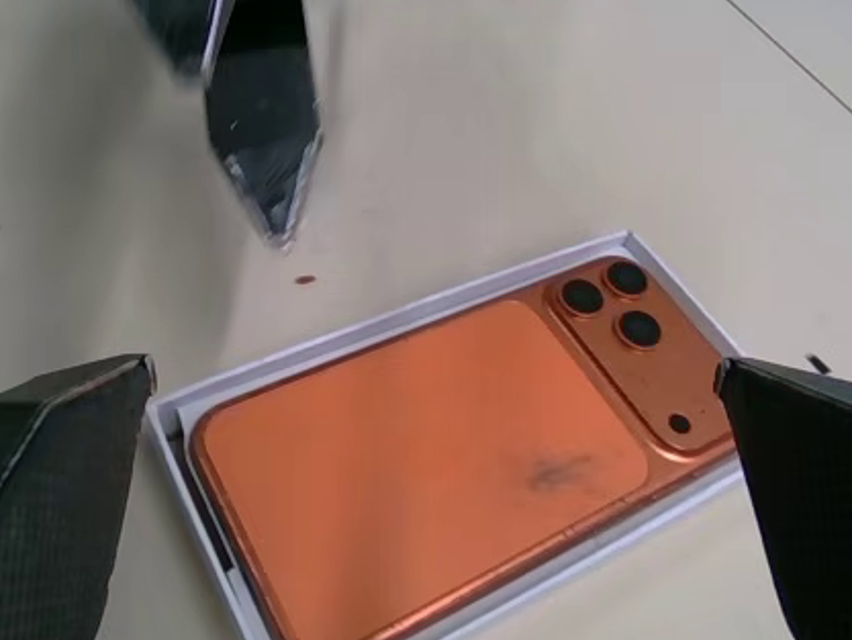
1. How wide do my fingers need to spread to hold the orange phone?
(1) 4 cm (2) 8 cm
(2)
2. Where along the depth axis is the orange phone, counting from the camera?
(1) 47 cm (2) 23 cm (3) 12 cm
(2)
